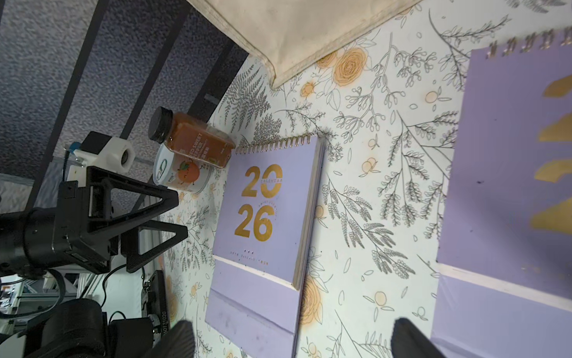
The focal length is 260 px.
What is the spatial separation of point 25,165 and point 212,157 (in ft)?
1.217

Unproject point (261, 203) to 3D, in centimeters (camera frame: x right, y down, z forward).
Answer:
(-2.7, 2.8, 30.5)

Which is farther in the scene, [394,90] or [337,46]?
[337,46]

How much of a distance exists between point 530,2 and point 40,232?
1.382 feet

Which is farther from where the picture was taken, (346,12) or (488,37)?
(346,12)

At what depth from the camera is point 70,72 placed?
0.408 meters

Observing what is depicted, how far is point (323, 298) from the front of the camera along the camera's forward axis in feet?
0.736

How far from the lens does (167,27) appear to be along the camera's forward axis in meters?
0.420

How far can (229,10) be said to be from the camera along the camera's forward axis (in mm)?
287

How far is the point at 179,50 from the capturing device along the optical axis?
448 mm

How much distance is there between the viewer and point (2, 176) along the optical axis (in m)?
0.467

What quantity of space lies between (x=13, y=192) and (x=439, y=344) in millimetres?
694

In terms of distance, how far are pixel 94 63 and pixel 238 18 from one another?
27.3 cm

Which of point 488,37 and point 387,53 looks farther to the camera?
point 387,53

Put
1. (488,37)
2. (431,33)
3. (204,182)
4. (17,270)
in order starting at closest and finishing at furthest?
(488,37)
(431,33)
(17,270)
(204,182)

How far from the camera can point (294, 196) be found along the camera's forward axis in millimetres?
263

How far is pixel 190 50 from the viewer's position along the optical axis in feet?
1.493

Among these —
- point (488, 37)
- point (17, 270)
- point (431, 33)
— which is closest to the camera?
point (488, 37)

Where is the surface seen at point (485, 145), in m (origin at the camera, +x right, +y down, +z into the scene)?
(0.124, -0.019, 0.160)

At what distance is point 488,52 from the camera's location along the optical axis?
0.171 metres

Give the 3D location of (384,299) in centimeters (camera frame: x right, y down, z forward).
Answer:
(7.3, 8.3, 18.9)

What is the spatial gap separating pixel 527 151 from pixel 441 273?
0.083 metres

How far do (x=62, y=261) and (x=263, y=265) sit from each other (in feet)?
0.623
